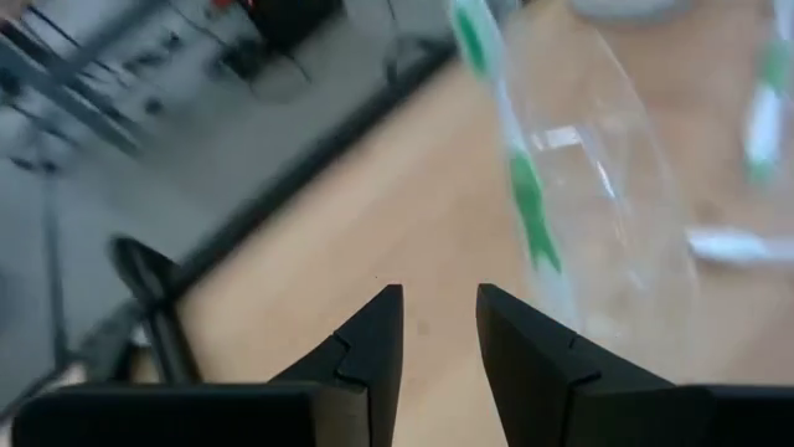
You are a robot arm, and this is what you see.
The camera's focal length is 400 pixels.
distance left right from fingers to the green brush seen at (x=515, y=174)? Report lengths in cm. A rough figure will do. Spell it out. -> Seven centimetres to the right
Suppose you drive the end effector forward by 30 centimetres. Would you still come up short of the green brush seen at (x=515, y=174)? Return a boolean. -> False
